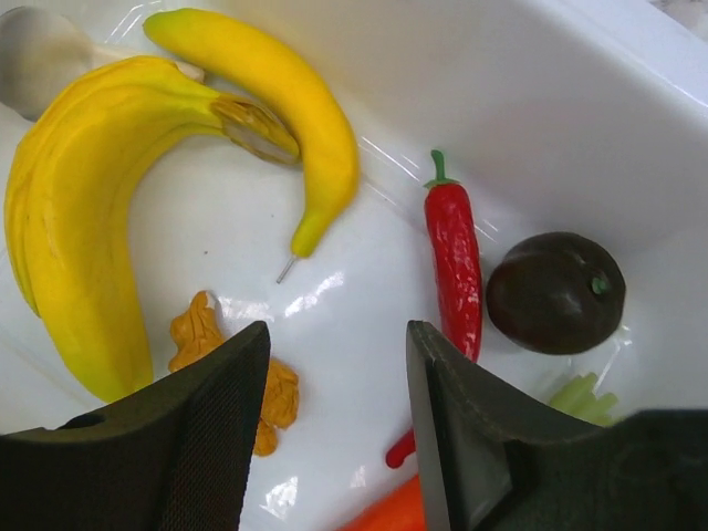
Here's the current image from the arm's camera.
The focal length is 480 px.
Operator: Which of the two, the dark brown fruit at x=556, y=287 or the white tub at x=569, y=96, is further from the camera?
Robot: The dark brown fruit
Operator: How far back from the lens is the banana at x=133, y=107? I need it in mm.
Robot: 223 mm
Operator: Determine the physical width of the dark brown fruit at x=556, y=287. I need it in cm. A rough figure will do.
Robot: 6 cm
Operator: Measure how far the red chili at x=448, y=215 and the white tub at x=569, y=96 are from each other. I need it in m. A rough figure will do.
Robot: 0.10 m
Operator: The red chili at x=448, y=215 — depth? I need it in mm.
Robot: 255 mm
